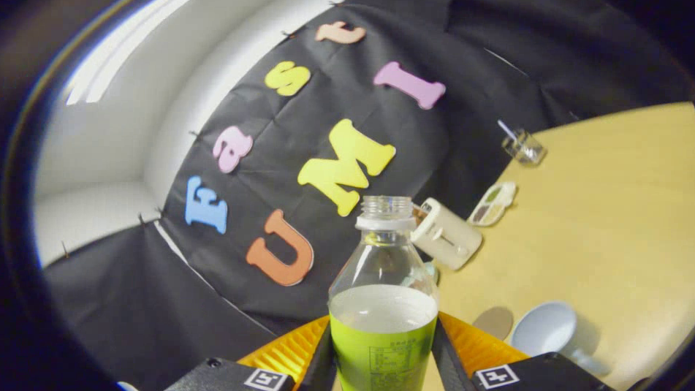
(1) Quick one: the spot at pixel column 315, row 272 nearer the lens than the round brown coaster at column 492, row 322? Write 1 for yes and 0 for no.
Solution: 0
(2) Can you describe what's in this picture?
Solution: A gripper holds an open clear bottle with a green label near a wooden table with a few cups and containers, in front of a black cloth backdrop decorated with colorful letters.
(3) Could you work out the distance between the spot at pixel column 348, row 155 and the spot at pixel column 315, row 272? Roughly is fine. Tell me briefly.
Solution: Straight line: 563 millimetres.
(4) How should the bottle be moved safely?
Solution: Keep it upright and move it slowly, because it is open and has liquid in it.
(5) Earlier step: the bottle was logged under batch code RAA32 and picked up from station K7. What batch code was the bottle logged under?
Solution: The bottle was logged under batch code RAA32.
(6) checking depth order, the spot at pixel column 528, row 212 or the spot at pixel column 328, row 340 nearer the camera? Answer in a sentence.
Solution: The spot at pixel column 328, row 340 is in front.
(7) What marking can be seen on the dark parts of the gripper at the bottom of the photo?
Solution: Black and white square marker patterns
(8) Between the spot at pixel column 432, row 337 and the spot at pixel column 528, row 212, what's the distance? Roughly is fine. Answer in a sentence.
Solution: It's about 529 millimetres.
